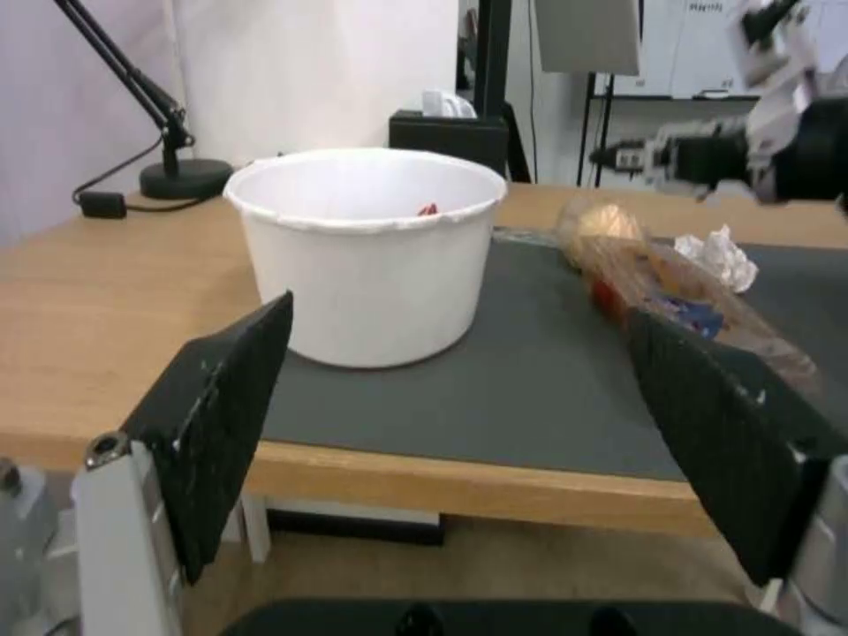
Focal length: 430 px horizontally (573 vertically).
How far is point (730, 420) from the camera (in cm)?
8.6
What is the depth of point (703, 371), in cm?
9.4
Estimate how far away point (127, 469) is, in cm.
7.1
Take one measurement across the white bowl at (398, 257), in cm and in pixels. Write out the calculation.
Actual size ≈ 18.5 cm
Opposite edges: (251, 257), (485, 257)
Size in the image = 485 - 251 = 234 px
